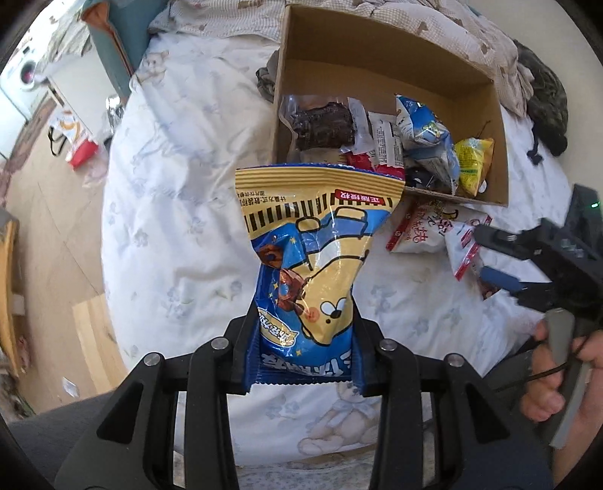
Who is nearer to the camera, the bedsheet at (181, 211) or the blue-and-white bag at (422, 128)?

blue-and-white bag

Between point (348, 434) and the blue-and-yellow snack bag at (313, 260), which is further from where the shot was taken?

point (348, 434)

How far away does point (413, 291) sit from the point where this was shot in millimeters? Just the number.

238

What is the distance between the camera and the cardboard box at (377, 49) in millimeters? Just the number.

196

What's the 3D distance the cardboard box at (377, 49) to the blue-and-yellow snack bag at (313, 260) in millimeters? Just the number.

273

